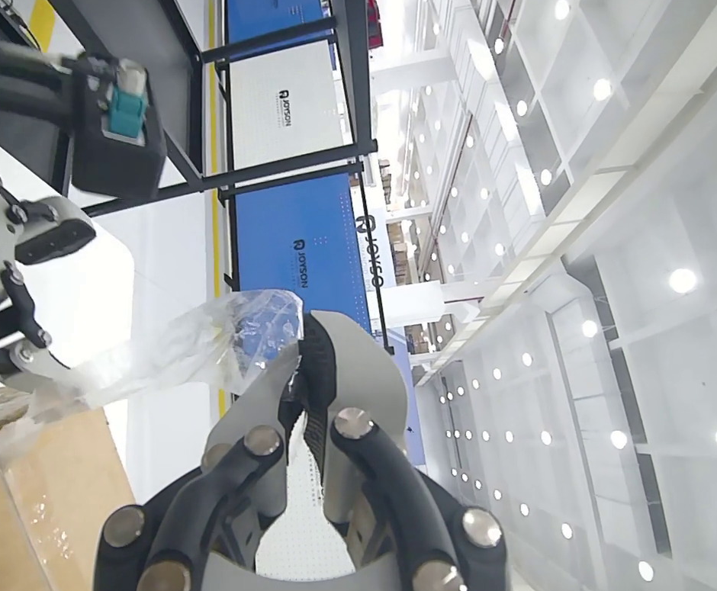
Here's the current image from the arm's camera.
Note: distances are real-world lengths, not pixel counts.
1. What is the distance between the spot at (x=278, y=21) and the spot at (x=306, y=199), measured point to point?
1.6 m
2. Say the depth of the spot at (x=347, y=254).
2.7 m
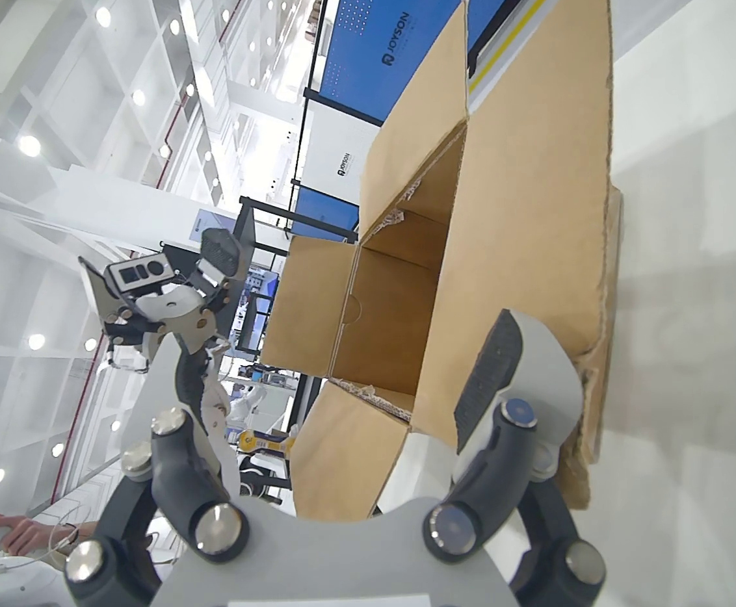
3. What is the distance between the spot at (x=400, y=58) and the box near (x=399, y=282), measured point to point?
2.5 m
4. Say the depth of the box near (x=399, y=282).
0.5 m
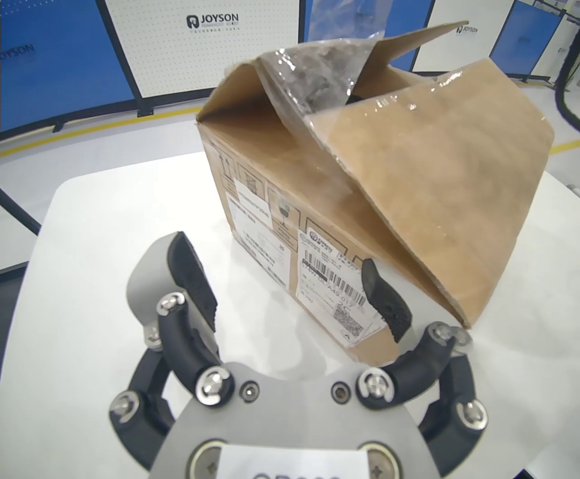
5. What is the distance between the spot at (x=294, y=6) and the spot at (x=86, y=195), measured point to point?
2.4 m
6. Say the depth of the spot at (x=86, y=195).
0.4 m
